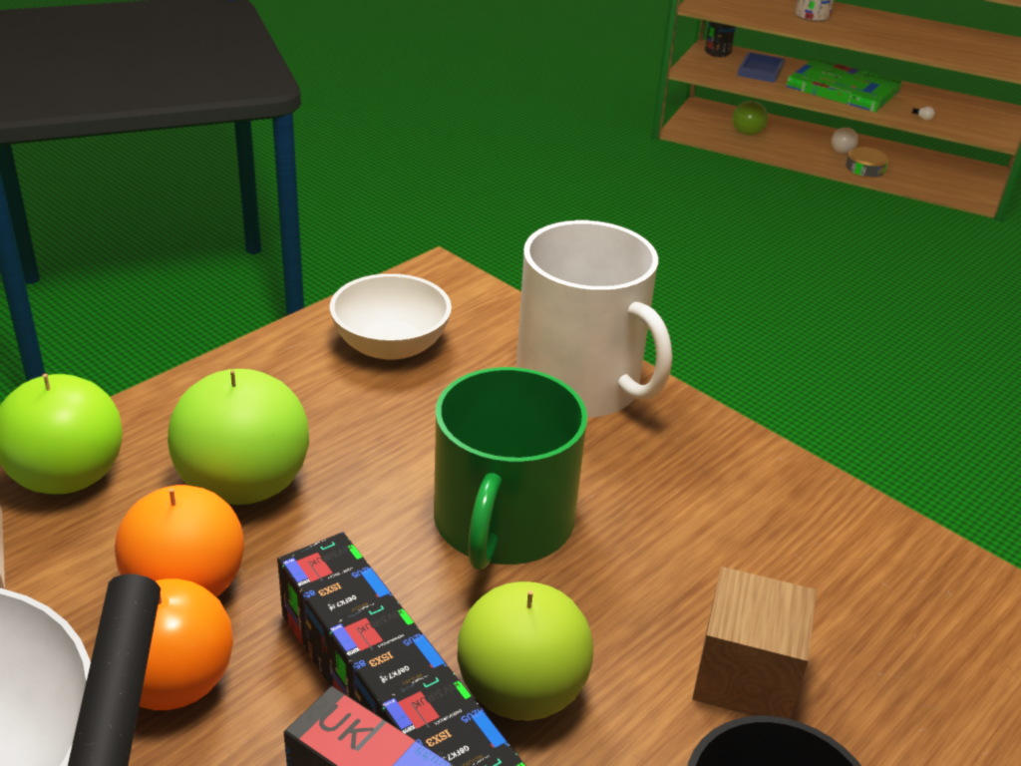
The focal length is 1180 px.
### Guess how far the surface at (x=572, y=344) is from the lens. (Unit: mm)
758 millimeters

### I need to know which of the mug at (x=590, y=318) and the bowl at (x=390, y=314) is farther from the camera.
the bowl

### What's the z-distance of the cube at (x=755, y=644) from the camera, in mm?
575 millimeters

### Tell me the distance from the camera to the surface at (x=781, y=371). (Unit: mm)
1919 millimeters

